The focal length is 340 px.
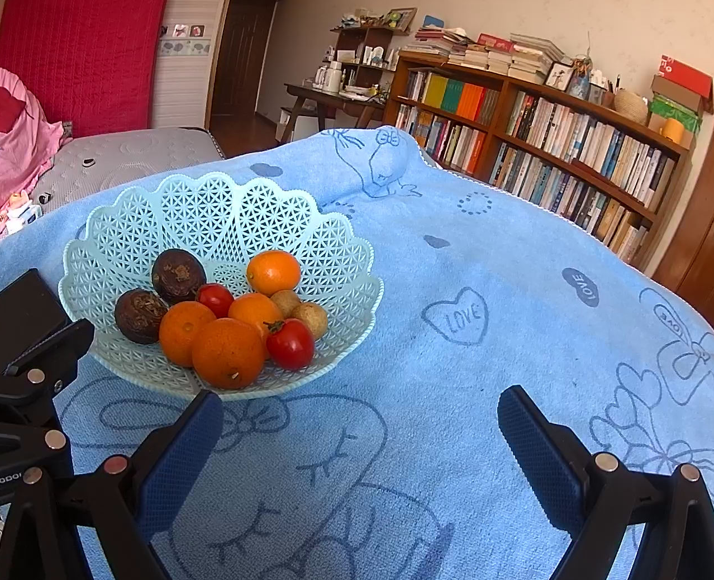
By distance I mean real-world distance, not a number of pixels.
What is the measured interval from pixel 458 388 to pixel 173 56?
12.329 ft

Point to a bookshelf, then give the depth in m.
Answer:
(560, 142), 1.113 m

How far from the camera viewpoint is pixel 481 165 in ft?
4.670

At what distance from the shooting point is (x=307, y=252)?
284 mm

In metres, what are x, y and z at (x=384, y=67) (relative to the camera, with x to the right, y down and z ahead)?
(0.192, -1.576, 2.073)

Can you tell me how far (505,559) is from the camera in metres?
0.132

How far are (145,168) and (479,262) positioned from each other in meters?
1.554

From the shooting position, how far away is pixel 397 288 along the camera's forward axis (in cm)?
30.7

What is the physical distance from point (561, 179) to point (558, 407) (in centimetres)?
124.9

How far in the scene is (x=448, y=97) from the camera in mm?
1589

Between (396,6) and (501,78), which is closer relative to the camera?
(501,78)

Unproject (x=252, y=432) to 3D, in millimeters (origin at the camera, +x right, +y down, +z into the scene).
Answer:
(-57, 78, 171)

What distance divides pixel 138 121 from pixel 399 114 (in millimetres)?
2342

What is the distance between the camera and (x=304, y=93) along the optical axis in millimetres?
2329

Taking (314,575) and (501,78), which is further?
(501,78)

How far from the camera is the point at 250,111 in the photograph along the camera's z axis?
469.6 centimetres

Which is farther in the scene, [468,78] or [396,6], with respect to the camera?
[396,6]

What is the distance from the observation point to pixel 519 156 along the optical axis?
1.291m

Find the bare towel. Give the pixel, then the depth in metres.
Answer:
(532, 260), 0.411 metres
